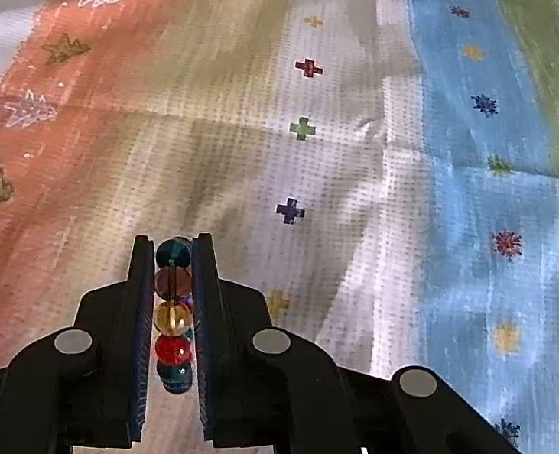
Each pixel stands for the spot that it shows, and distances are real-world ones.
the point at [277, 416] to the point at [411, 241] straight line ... 22 cm.
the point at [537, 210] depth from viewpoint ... 29 cm.
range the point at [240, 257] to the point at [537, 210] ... 20 cm.
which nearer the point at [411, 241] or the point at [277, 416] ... The point at [277, 416].
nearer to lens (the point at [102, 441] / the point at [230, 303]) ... The point at [102, 441].
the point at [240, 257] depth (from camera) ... 26 cm.
